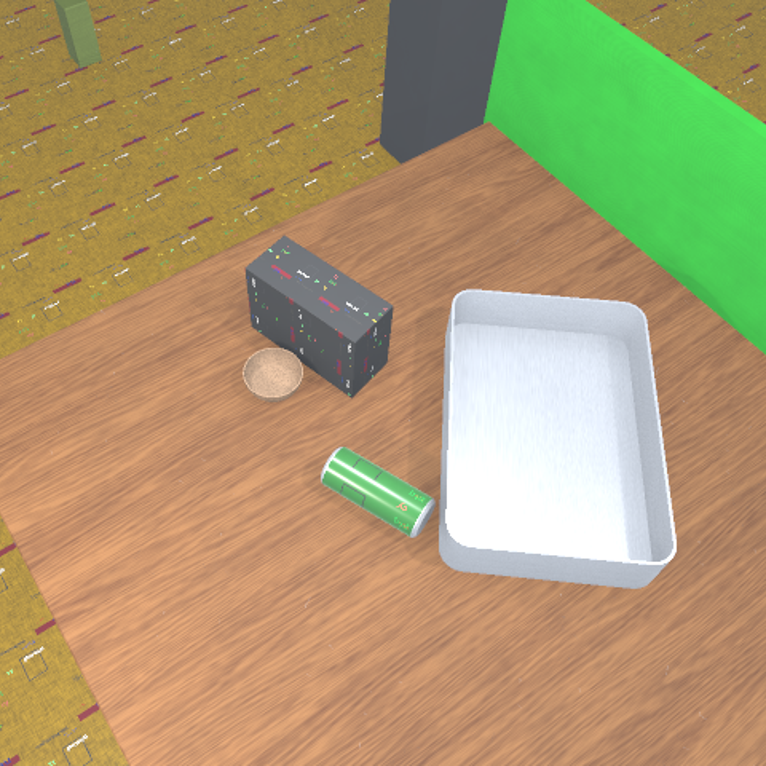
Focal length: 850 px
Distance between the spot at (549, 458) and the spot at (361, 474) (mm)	251
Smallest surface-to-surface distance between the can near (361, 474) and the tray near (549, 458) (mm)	8
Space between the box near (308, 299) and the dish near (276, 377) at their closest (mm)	10
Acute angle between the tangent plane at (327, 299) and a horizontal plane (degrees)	0
